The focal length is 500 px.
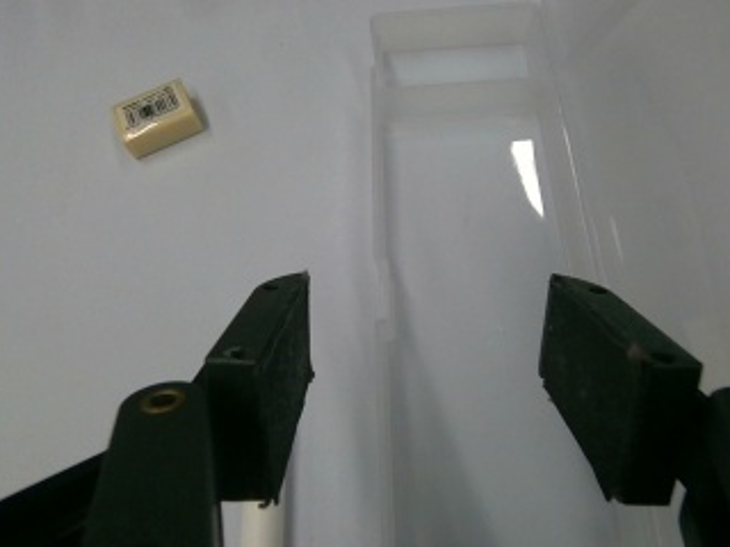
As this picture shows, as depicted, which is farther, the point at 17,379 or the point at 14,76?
the point at 14,76

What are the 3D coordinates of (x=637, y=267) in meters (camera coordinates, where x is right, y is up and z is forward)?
(0.098, 0.002, 0.176)

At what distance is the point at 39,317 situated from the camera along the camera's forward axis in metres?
0.19

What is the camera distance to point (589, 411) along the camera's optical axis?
0.08m

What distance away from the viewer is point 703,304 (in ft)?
0.55

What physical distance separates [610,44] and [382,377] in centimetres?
18.0

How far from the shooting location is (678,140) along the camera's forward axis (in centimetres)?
19.5

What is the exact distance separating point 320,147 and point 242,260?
5.9 cm

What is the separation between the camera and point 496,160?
19.9cm

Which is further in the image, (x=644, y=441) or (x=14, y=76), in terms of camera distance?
(x=14, y=76)

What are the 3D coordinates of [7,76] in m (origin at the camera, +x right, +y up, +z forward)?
(-0.177, 0.098, 0.249)

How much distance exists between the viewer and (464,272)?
0.597ft

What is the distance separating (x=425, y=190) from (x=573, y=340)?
4.75 inches

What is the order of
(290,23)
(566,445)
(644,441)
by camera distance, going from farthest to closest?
(290,23) → (566,445) → (644,441)

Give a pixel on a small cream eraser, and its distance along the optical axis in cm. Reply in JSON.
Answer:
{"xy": [163, 117], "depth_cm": 21.0}

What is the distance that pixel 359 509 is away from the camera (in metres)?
0.15

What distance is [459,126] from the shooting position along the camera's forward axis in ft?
0.68

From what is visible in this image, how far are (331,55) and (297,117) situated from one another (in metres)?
0.04
